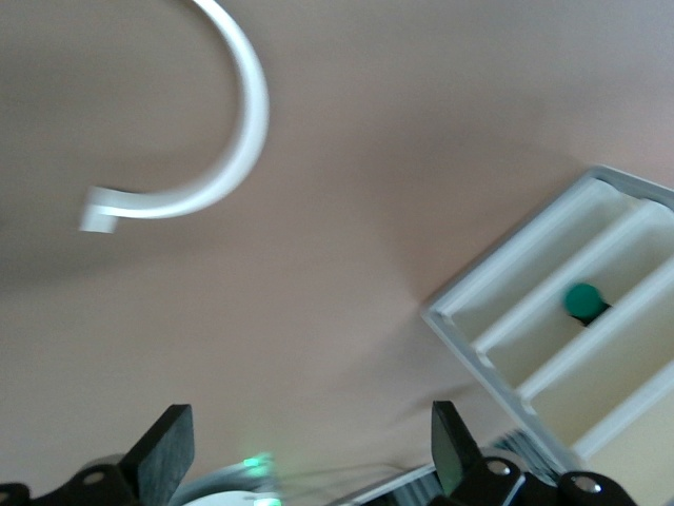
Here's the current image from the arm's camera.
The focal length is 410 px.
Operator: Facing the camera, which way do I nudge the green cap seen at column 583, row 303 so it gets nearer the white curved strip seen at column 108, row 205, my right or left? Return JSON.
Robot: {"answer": "right"}
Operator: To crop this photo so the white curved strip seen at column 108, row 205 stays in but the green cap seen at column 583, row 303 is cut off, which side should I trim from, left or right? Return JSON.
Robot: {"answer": "right"}
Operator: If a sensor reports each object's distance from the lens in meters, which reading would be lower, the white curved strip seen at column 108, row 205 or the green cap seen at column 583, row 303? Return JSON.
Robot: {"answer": "the white curved strip"}
